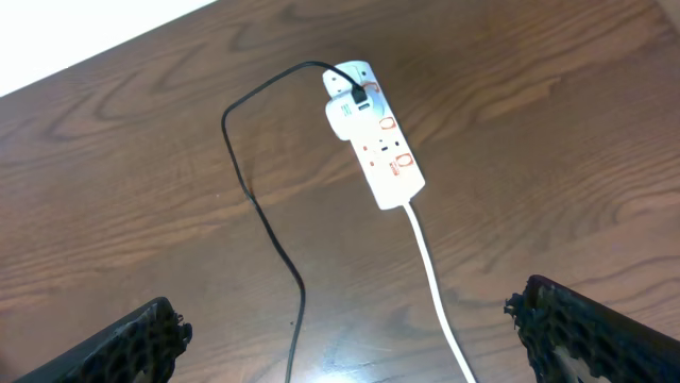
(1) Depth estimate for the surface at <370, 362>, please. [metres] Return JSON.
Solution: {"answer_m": 0.421}
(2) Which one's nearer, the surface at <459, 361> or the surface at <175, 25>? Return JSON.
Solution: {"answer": "surface at <459, 361>"}
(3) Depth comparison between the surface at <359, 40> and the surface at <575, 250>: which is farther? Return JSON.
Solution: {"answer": "surface at <359, 40>"}
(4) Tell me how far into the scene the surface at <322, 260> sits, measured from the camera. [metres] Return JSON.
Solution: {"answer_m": 0.451}
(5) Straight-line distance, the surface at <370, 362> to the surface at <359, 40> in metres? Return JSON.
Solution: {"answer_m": 0.436}
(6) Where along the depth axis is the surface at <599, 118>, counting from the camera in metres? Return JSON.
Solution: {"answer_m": 0.438}
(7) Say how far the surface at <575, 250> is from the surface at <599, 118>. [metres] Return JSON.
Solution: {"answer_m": 0.174}
